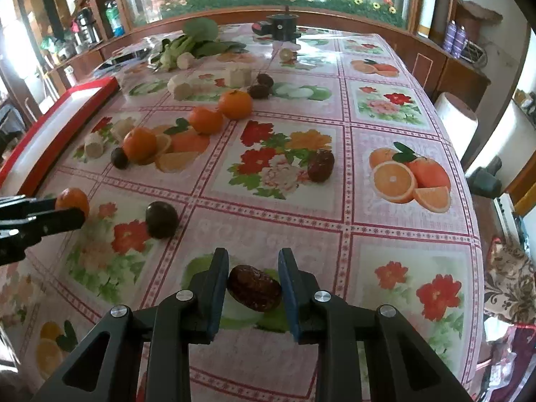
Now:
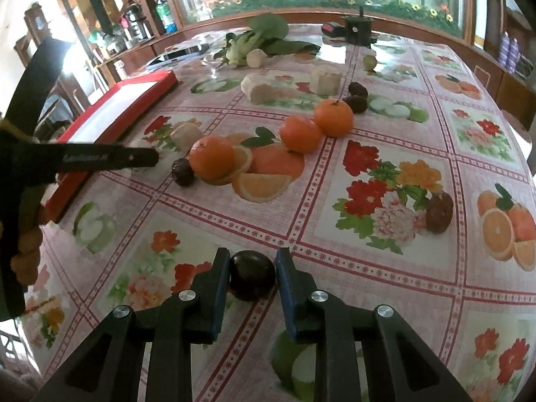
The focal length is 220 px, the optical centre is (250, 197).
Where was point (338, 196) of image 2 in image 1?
[233, 161]
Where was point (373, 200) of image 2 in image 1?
[262, 162]
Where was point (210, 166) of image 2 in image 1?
[137, 150]
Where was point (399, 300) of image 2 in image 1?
[283, 235]
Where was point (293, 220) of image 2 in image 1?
[196, 182]
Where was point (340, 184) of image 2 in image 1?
[235, 153]
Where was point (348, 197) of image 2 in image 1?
[241, 162]
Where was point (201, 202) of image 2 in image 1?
[133, 179]
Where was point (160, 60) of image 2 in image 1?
[108, 64]
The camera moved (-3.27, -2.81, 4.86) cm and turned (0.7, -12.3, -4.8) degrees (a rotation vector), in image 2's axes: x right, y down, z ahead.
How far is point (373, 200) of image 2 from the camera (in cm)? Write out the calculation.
Match in image 1: (262, 162)
Lens distortion: too large to triangulate
Depth by eye ≈ 13.7 cm
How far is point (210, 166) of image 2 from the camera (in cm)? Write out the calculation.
Match in image 1: (137, 150)
Lens distortion: too large to triangulate
Depth by eye ≈ 16.3 cm
